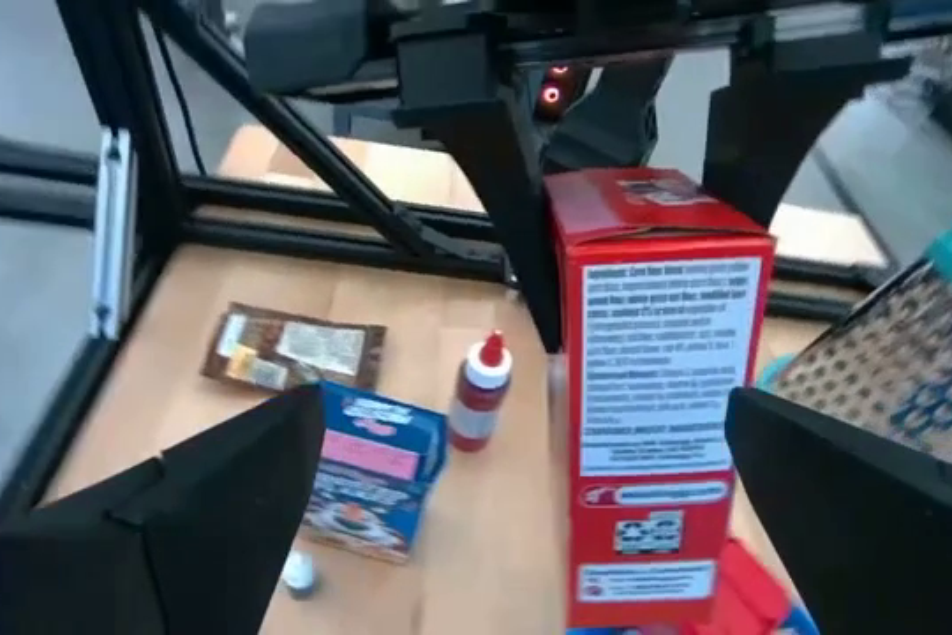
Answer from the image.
To drag a cursor across this photo from the brown packet at x=275, y=350 to the red-capped bottle at x=487, y=367, which way would you move the mouse, right or left? -> Right
Is it wrong to say that the red-capped bottle at x=487, y=367 sits left of the brown packet at x=275, y=350 from the camera's point of view? -> Yes
